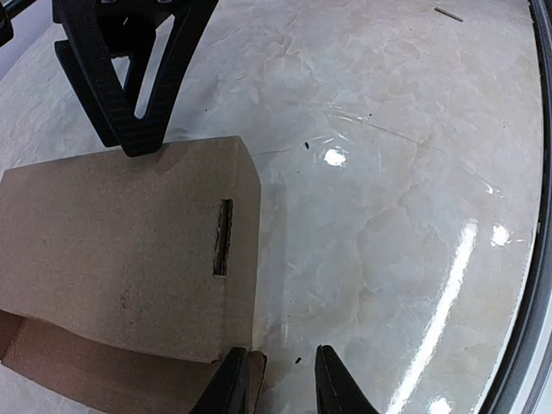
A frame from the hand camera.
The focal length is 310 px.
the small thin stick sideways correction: right by 17.8 centimetres
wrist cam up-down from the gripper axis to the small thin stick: up by 15.3 centimetres
